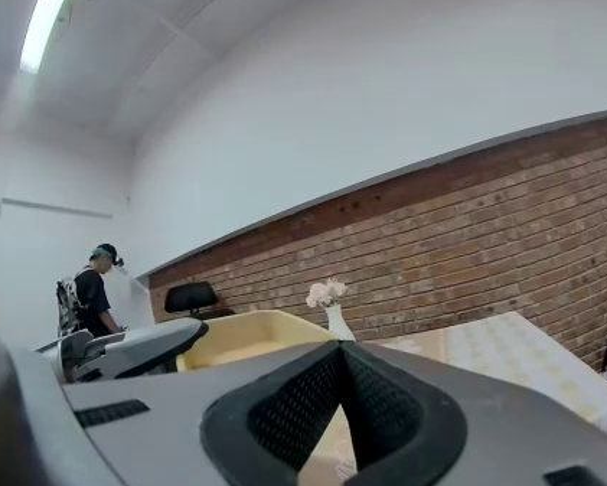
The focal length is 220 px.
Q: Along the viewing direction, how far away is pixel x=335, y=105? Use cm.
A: About 102.8 centimetres from the camera.
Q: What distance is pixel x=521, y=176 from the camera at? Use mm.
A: About 671 millimetres.
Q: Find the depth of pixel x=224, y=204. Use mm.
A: About 1415 millimetres.
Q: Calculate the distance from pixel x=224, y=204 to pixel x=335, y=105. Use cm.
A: approx 91.3 centimetres
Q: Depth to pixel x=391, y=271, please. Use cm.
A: Depth: 98.6 centimetres.
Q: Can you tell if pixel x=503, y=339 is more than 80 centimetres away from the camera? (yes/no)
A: no
